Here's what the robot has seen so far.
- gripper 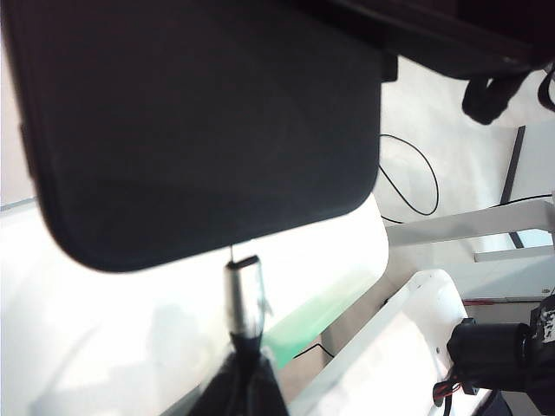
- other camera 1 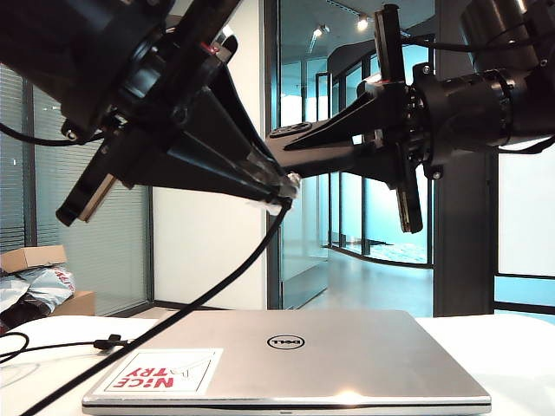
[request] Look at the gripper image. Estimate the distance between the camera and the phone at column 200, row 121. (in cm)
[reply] 7.6 cm
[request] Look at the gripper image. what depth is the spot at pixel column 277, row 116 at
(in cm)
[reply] 8.6 cm
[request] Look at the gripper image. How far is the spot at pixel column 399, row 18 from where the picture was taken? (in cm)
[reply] 9.1 cm
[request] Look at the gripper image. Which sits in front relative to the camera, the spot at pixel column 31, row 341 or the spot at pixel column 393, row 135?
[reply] The spot at pixel column 31, row 341
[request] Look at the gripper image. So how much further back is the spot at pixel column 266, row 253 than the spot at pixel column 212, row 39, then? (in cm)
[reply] 27.1 cm
